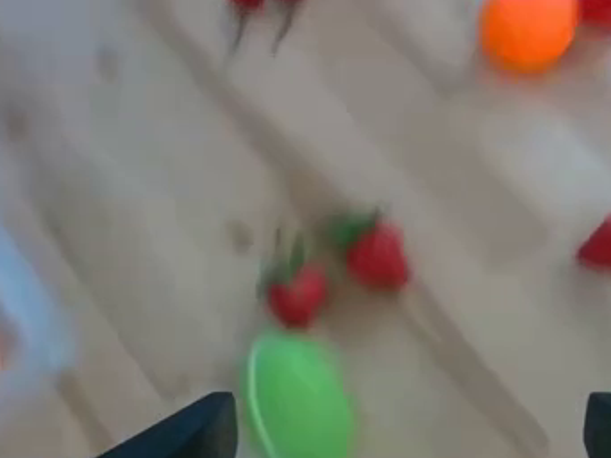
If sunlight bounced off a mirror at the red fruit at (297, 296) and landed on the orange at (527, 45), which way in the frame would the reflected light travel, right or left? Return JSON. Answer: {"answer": "right"}
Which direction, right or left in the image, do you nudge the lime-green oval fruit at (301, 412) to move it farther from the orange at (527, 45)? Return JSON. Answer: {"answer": "left"}
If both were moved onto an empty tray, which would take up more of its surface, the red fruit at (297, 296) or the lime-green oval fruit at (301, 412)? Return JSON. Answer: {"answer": "the lime-green oval fruit"}
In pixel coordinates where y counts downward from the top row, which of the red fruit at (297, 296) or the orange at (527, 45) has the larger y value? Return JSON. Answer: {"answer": "the red fruit"}
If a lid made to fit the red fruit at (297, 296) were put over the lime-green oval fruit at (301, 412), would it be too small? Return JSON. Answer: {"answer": "yes"}
